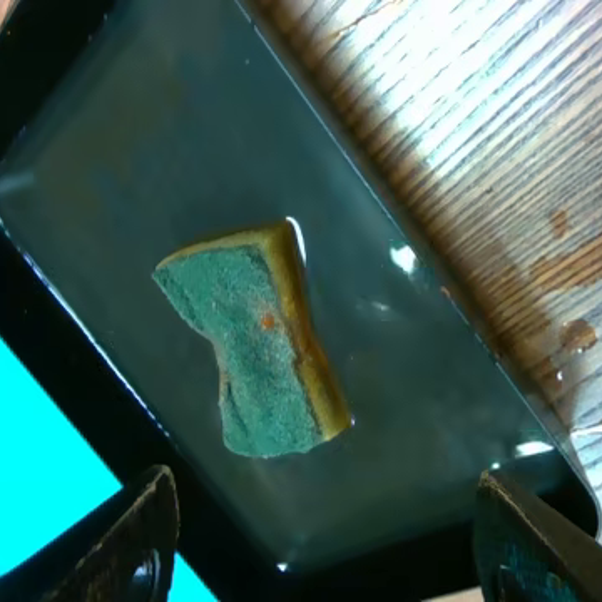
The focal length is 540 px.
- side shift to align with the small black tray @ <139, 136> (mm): 79 left
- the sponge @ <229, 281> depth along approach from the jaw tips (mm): 123
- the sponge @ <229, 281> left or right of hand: left
